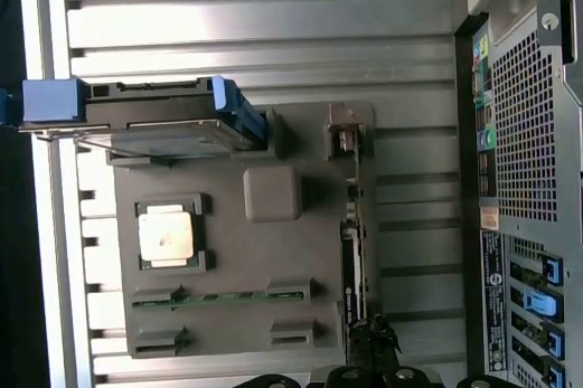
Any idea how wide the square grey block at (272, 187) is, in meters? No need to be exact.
I'd say 0.03 meters.

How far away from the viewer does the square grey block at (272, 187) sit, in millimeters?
Estimated at 230 millimeters.

